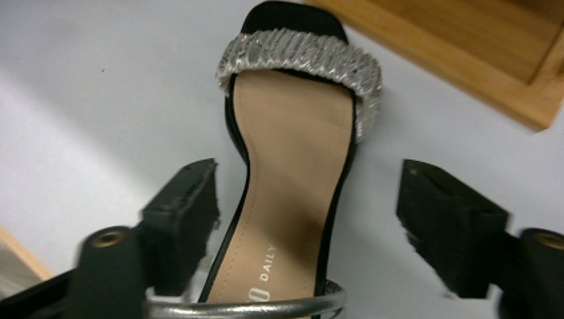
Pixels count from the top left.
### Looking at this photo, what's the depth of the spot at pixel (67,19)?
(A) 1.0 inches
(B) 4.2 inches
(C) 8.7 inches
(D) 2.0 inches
C

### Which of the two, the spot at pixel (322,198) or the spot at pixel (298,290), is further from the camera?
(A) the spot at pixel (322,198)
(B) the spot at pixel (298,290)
A

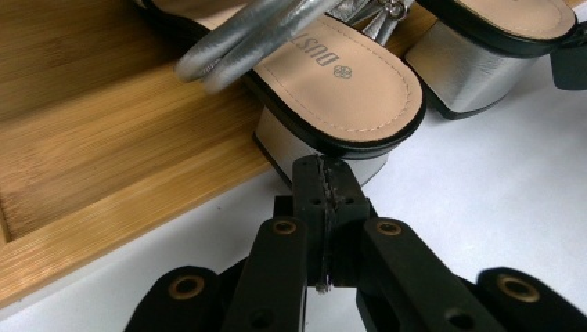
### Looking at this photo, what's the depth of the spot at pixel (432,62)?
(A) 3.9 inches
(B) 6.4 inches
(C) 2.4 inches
B

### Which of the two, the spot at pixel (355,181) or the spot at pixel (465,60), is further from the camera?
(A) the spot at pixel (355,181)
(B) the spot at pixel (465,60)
B

